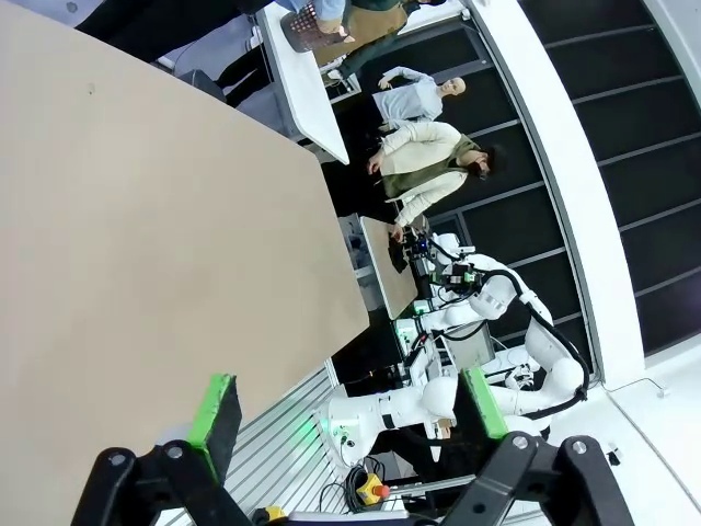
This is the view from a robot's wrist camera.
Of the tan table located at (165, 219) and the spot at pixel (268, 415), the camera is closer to the tan table located at (165, 219).
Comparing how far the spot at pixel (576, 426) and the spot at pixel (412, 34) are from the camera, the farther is the spot at pixel (412, 34).
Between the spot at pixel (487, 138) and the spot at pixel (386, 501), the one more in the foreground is the spot at pixel (386, 501).
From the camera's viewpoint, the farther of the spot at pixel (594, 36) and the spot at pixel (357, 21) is the spot at pixel (594, 36).
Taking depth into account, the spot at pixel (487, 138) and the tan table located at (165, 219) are 16.6 feet apart.
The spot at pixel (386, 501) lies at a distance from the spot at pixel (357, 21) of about 7.4 feet.
